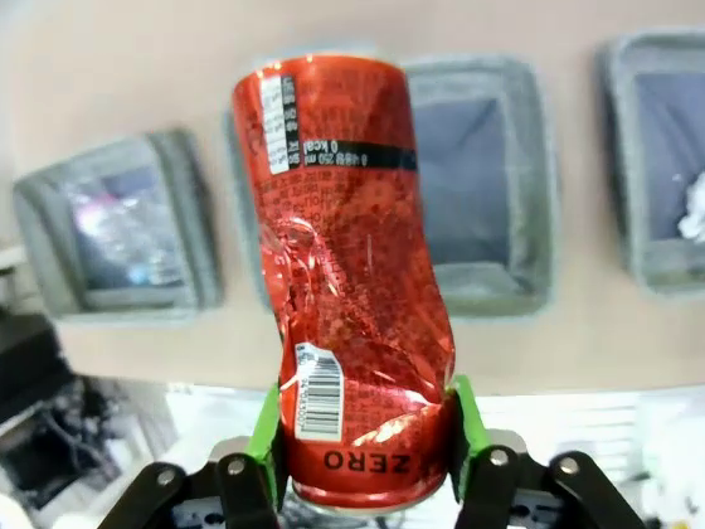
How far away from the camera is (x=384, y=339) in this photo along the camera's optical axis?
4.41 inches

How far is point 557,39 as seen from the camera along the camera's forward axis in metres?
0.37

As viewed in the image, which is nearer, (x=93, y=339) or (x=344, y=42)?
(x=344, y=42)

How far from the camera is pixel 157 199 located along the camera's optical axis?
53.5 centimetres

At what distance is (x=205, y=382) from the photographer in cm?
60.3

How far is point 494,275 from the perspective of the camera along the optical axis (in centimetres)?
44.3

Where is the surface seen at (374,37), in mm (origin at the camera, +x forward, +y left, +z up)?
(419, -23, 224)

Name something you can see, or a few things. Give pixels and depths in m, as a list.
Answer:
- crumpled red can (343, 261): 0.108 m

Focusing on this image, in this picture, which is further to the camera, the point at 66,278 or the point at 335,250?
the point at 66,278

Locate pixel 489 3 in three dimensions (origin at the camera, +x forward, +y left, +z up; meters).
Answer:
(0.378, -0.131, 0.248)

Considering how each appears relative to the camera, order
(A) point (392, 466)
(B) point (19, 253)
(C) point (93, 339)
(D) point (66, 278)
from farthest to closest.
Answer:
1. (B) point (19, 253)
2. (C) point (93, 339)
3. (D) point (66, 278)
4. (A) point (392, 466)

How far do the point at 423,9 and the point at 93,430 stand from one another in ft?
8.17

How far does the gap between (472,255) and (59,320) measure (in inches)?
21.97

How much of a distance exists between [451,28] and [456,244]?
21.3 centimetres

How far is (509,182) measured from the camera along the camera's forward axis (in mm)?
416

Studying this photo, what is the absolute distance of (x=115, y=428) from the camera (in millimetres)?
2016

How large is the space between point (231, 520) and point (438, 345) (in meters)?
0.07

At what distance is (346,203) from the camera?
4.20 inches
